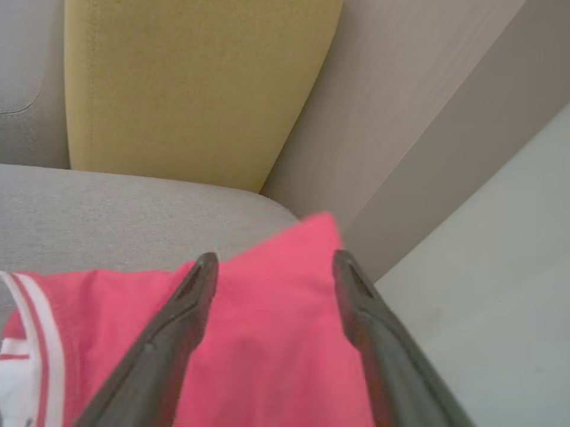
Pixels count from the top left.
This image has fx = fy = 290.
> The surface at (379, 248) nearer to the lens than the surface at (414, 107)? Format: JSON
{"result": false}
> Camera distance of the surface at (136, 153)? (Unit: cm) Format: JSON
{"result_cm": 38.1}
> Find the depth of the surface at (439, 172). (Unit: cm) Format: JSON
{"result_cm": 39.4}
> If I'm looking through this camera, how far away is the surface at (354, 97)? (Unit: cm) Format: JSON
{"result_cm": 41.9}
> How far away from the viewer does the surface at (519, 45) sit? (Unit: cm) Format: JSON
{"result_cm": 28.8}
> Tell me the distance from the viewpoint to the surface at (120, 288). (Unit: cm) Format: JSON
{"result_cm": 18.0}
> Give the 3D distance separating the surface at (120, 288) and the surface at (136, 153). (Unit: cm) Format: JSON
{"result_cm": 25.3}
